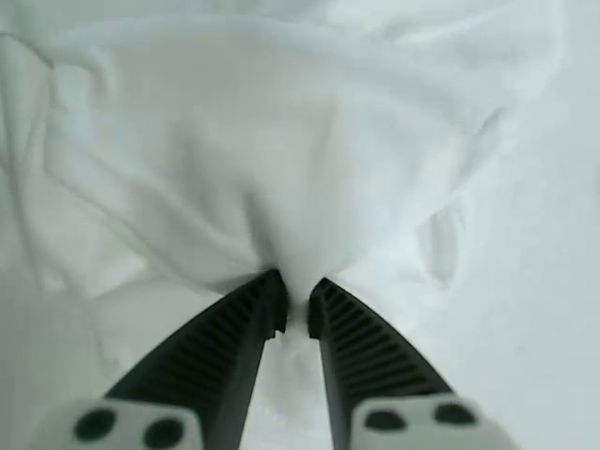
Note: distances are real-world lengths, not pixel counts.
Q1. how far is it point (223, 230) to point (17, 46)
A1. Approximately 8.5 cm

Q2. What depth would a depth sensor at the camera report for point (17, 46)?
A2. Approximately 13.1 cm

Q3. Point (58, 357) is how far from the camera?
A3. Approximately 16.1 cm

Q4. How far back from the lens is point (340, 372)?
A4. Approximately 9.1 cm

